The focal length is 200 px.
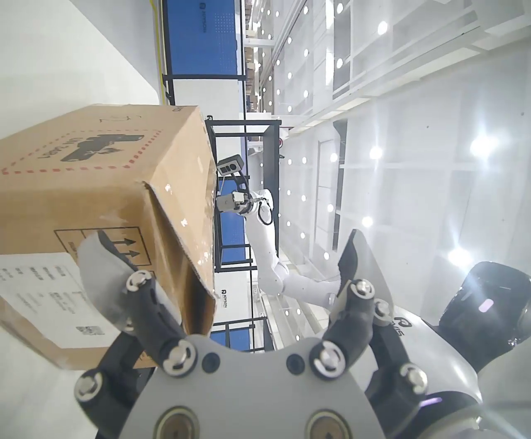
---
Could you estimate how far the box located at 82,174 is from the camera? 0.4 ft.
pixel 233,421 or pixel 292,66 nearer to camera Pixel 233,421 is closest.
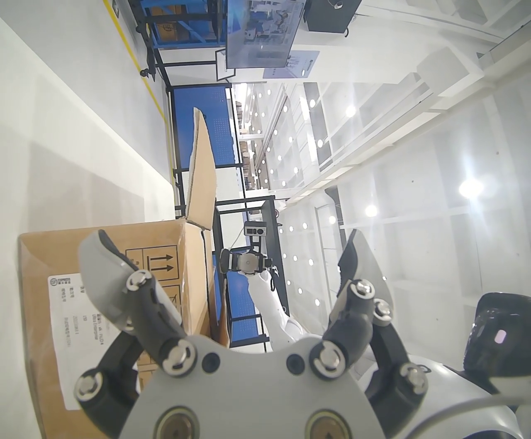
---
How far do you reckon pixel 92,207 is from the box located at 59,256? Estimated: 0.4 ft.
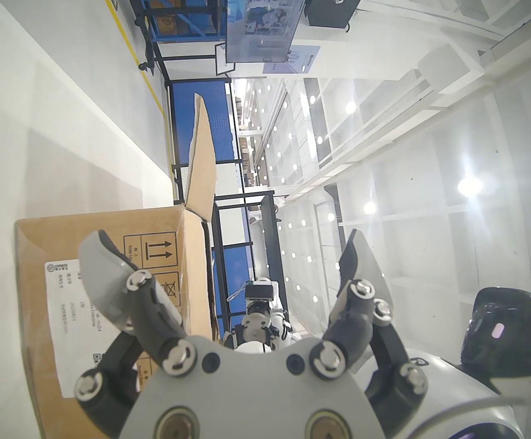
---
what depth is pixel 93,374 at I'd say 0.2 ft.
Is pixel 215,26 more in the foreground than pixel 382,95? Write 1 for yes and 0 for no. 1
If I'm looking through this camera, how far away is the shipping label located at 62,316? Around 0.5 ft.
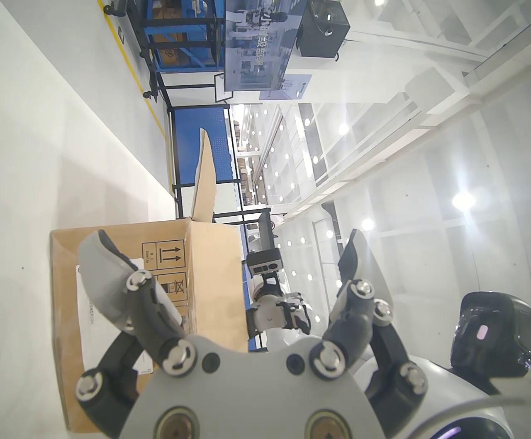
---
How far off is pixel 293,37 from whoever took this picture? Its depth is about 6.8 ft.
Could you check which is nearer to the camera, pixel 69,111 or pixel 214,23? Pixel 69,111 is nearer the lens.
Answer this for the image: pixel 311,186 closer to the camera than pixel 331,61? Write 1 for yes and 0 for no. 0
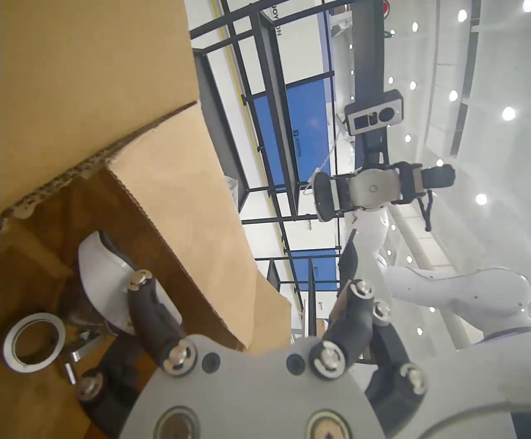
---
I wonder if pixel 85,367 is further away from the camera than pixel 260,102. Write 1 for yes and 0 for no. 0
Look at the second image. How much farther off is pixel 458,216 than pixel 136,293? 11.4 ft more distance.
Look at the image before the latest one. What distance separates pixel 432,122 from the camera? Estimated at 12.6 ft.
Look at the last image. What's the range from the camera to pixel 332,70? About 6.9 ft from the camera.
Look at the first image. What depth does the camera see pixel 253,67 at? Its depth is about 16.9 ft.
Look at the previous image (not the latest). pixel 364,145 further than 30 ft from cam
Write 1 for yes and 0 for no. 0
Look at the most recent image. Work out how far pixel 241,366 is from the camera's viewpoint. It's roughly 0.2 ft from the lens.
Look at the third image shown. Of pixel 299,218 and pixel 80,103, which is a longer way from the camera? Farther: pixel 299,218
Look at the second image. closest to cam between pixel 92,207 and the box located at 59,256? The nearer one is the box located at 59,256.
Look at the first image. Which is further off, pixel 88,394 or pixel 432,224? I'd go with pixel 432,224.
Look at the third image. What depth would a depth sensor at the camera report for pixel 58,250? About 0.6 ft.
